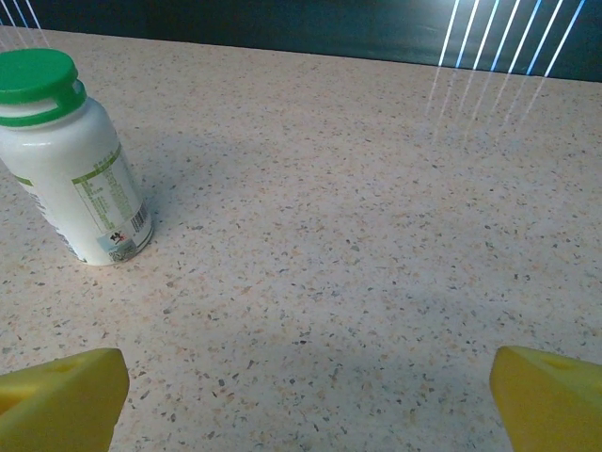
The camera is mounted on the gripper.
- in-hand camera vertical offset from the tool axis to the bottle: 32 mm up
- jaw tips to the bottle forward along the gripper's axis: 90 mm
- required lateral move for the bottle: left
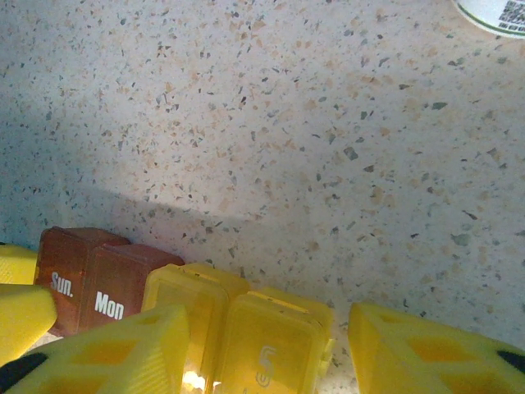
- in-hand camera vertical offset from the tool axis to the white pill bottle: 78 mm up
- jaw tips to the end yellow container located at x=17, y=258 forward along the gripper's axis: 45 mm
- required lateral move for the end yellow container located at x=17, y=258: left
